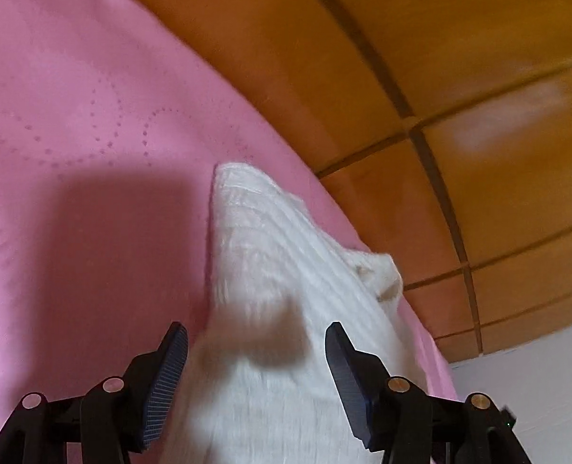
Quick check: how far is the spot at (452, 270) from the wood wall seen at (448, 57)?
Roughly 467 mm in a straight line.
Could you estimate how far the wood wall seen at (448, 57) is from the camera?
Looks like 281 mm.
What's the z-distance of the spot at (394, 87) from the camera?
It's 332 mm away.
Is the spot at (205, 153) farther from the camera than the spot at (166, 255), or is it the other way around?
Looks like the spot at (205, 153).
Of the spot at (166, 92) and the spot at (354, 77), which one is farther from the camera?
The spot at (354, 77) is more distant.
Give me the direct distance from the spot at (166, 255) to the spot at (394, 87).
Just about 340 mm.
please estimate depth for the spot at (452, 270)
Depth: 591 mm.
